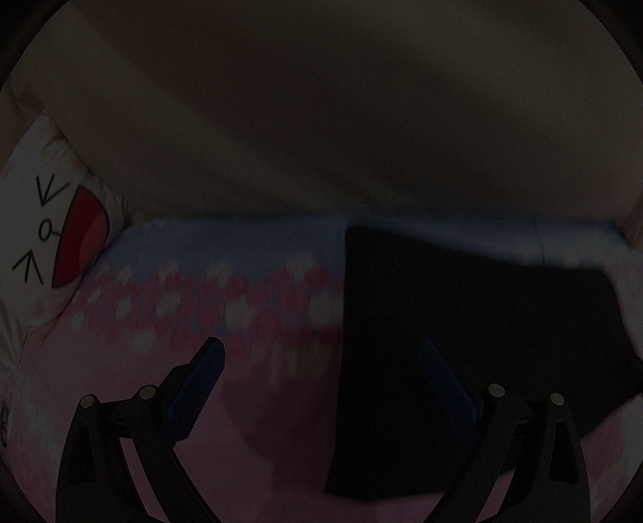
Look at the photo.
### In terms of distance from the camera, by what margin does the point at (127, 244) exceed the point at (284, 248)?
5.6 centimetres

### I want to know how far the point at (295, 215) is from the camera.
31.7 centimetres

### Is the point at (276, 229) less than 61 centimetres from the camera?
yes

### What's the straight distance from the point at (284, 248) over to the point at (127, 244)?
31.4 centimetres

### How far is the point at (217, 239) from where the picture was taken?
32.0 centimetres

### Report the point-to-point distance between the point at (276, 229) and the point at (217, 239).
8.6 centimetres

